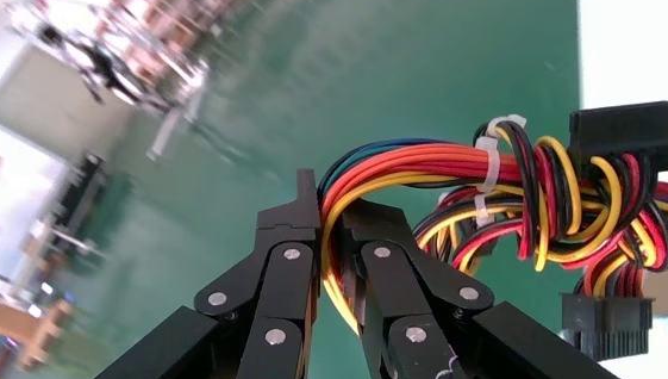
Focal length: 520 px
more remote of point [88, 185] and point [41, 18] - Point [88, 185].
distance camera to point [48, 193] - 643 centimetres.
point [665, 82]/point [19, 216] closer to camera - Point [665, 82].
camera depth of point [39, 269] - 590 centimetres.
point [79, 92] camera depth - 665 centimetres.
